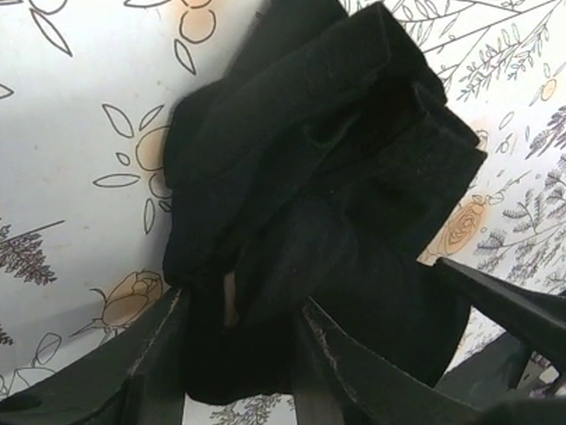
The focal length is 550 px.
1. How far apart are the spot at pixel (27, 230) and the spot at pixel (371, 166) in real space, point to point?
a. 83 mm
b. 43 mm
a
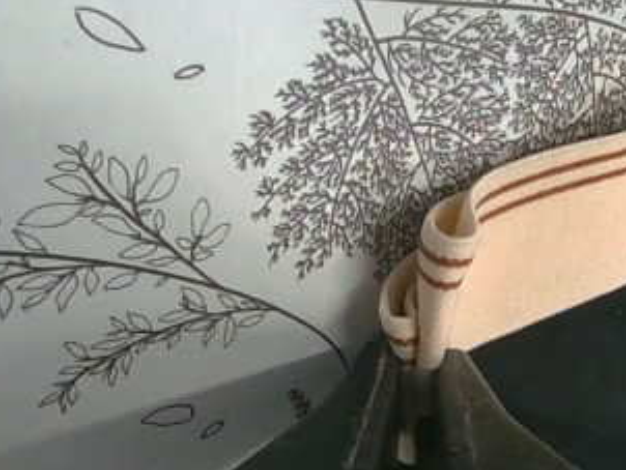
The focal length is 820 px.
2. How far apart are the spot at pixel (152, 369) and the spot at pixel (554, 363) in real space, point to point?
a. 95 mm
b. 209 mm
a
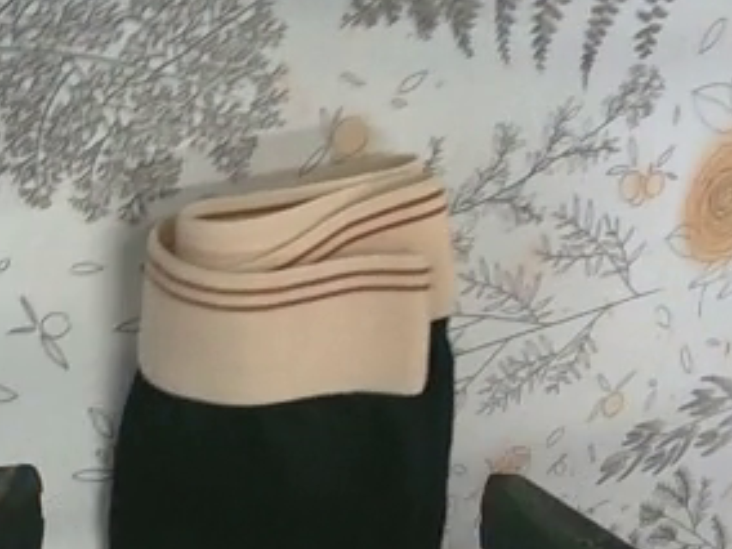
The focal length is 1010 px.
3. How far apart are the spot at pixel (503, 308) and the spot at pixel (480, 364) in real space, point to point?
18 mm
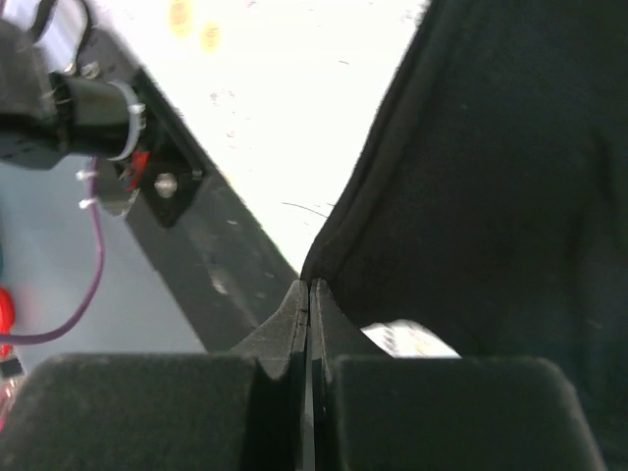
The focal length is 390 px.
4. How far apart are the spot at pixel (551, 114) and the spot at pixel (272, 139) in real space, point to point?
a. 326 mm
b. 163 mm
b
